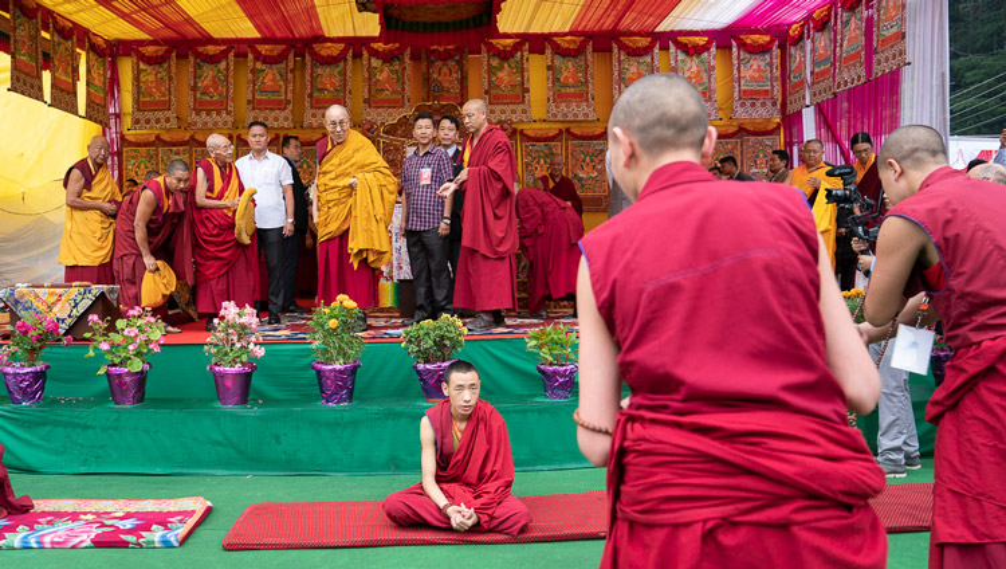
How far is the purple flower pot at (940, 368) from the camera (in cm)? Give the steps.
Edges: (948, 352), (936, 387)
Actual span ≈ 20.2 cm
Span in pixels = √((948 − 936)² + (387 − 352)²) = 37 px
Focal length ≈ 840 px
Distance = focal length × actual span ÷ span in pixels = 840 × 20.2 ÷ 37 = 458.6 cm
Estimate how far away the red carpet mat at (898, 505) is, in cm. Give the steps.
Edges: (871, 503), (932, 503)
Actual span ≈ 25.9 cm
Span in pixels = 932 − 871 = 61 px
Distance = focal length × actual span ÷ span in pixels = 840 × 25.9 ÷ 61 = 356.7 cm
